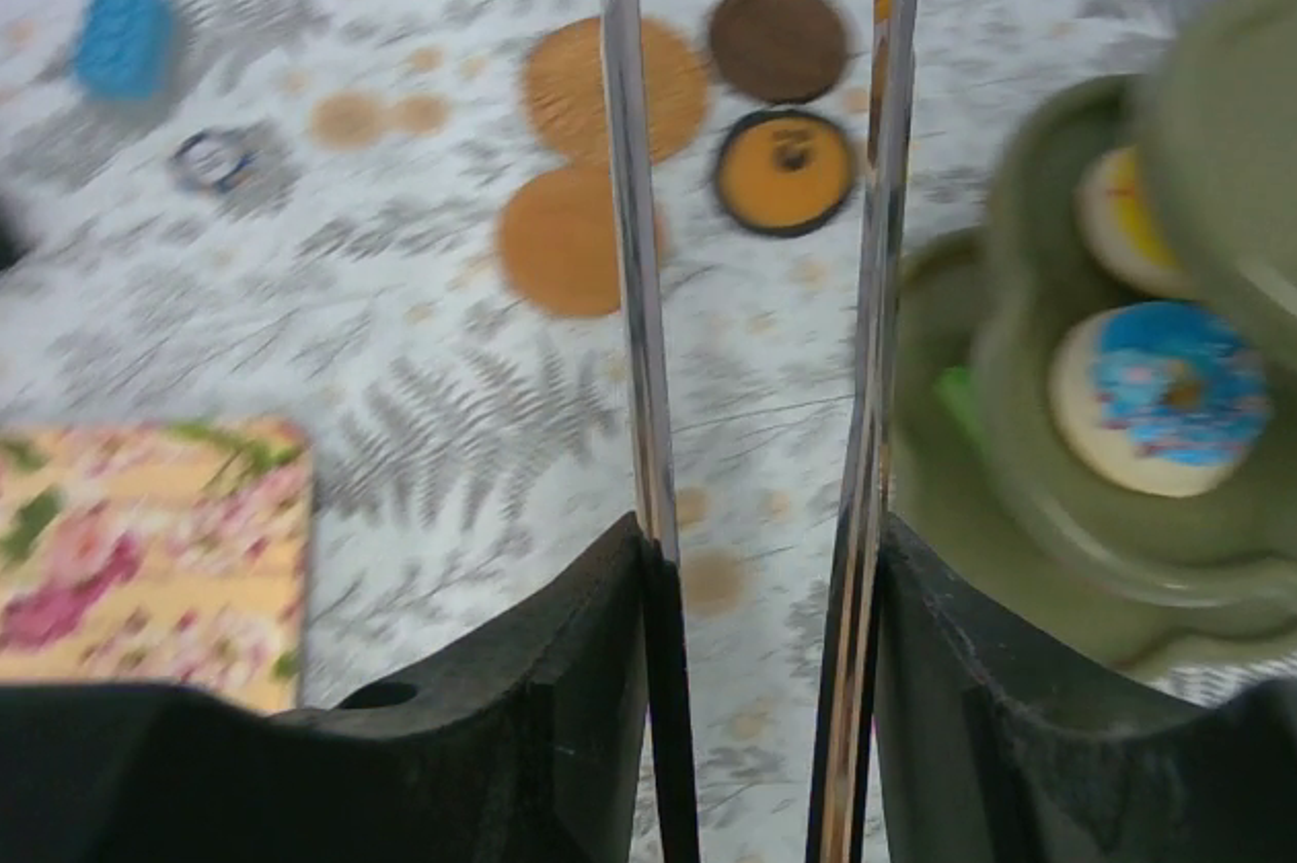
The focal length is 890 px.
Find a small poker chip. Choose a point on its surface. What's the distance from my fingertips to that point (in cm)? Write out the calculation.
Where the fingertips would meet: pixel (760, 532), depth ≈ 14.9 cm
Small poker chip: pixel (214, 157), depth ≈ 47.9 cm
Forward = object depth - fingertip depth = 47.9 - 14.9 = 33.0 cm
Right of the fingertips ≈ -29.8 cm
Down from the fingertips ≈ -16.3 cm
Straight-line distance = sqrt(forward^2 + right^2 + down^2) = sqrt(33.0^2 + (-29.8)^2 + (-16.3)^2) = 47.4 cm
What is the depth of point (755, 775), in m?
0.40
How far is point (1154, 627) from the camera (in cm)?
42.9
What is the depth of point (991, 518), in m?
0.44
